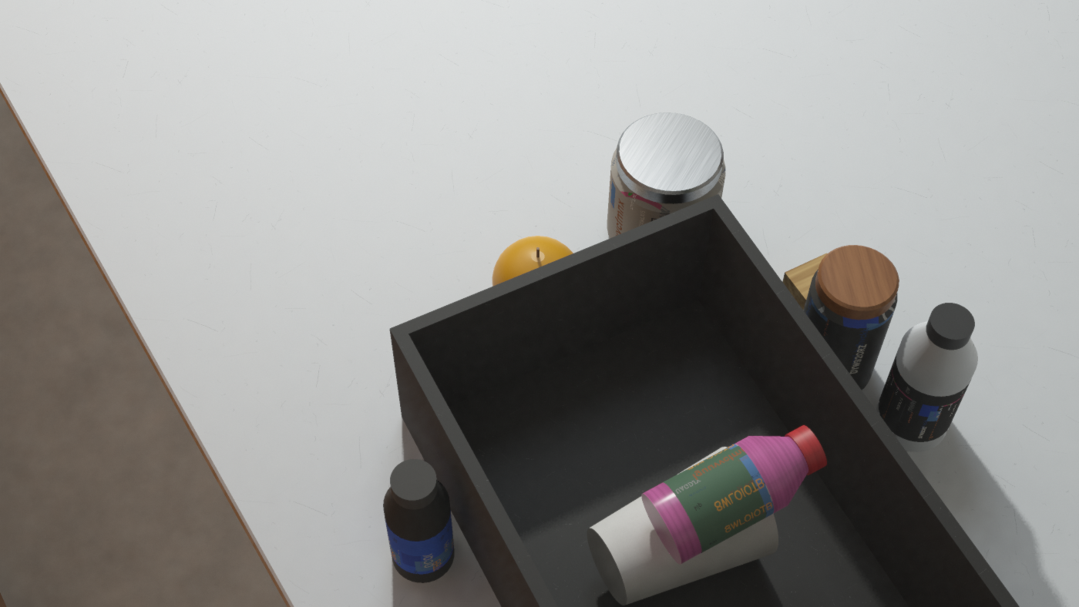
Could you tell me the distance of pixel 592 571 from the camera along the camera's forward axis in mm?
1057

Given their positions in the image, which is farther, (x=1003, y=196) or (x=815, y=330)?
(x=1003, y=196)

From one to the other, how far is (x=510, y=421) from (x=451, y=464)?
0.120 meters

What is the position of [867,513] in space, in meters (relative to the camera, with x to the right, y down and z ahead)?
(0.227, 0.145, 1.047)

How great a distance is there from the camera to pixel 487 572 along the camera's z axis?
41.08 inches

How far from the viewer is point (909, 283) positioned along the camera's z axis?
3.941ft

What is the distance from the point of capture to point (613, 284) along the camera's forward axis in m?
1.107

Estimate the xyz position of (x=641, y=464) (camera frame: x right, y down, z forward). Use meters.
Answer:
(0.074, 0.118, 1.104)

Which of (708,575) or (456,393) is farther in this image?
(456,393)

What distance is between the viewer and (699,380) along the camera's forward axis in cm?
114.5

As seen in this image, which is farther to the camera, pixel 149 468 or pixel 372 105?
pixel 149 468

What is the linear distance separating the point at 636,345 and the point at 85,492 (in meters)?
0.912

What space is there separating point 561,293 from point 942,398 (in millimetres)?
276

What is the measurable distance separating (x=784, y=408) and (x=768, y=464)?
0.160m

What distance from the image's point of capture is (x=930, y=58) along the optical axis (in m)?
1.339

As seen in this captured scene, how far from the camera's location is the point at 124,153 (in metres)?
1.271

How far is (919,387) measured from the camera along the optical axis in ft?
3.439
